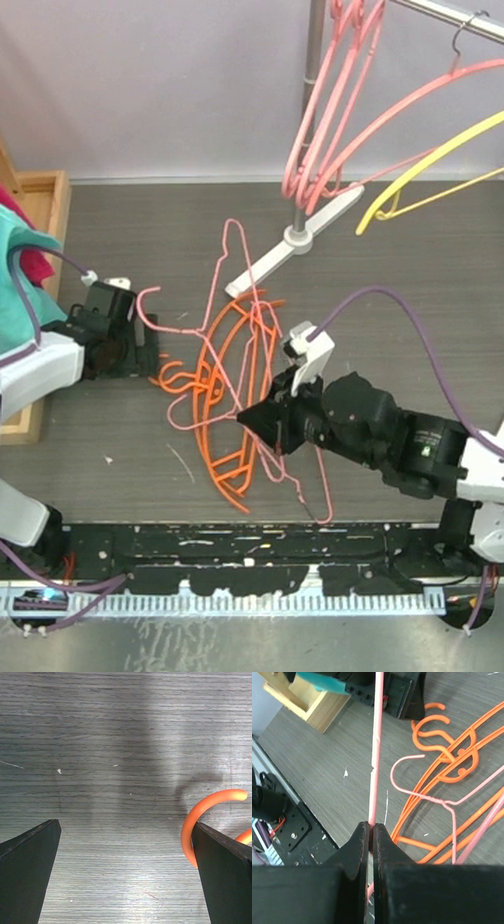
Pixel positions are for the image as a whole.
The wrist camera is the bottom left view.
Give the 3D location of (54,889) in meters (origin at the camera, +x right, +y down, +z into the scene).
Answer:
(-0.057, 0.073, 0.182)

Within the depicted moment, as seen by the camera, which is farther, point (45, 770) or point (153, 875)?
point (153, 875)

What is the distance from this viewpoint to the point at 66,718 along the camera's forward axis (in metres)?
0.138

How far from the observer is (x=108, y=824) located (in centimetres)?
16.3

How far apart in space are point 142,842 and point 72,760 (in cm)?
7.7

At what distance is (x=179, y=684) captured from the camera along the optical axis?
0.133m

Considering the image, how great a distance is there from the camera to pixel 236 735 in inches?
5.65

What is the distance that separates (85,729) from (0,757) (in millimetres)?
58

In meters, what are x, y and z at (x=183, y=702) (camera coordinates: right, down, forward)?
(0.035, -0.058, 0.136)

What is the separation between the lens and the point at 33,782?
5.96 inches

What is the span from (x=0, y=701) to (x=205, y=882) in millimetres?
157

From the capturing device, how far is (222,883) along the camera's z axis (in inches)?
3.89

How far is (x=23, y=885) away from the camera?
0.327 feet

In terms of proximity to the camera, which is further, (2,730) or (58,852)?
(58,852)

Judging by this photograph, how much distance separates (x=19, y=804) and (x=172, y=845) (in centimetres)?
11.3

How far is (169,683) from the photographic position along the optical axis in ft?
0.436

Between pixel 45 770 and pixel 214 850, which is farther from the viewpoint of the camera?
pixel 45 770
